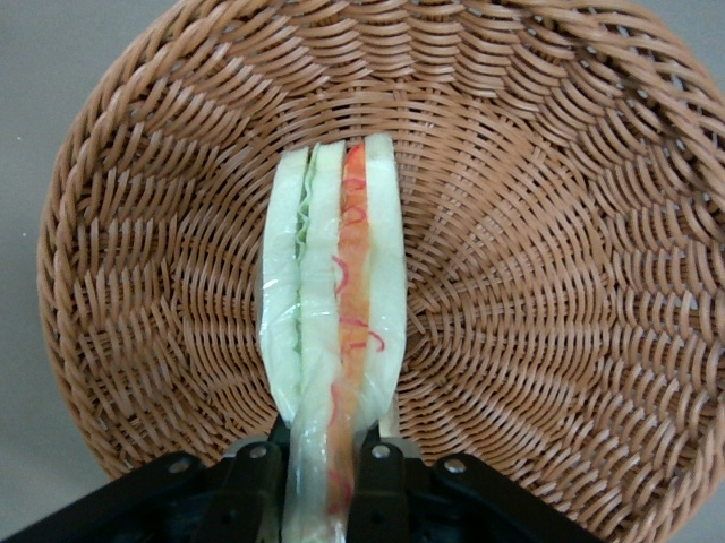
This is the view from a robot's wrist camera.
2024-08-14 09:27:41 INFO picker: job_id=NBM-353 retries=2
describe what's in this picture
A black gripper holds a plastic-wrapped white-bread sandwich with green and orange-red fillings over a round brown woven basket on a grey surface.
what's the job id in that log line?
The job id is NBM-353.
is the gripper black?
Yes, it's black.
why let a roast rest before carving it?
Resting lets the juices redistribute and thicken, so less runs out when you cut it.
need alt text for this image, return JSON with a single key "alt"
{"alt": "Black gripper holding a wrapped white-bread sandwich above a round wicker basket"}
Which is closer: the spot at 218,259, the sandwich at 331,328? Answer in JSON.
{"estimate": "sandwich at 331,328"}
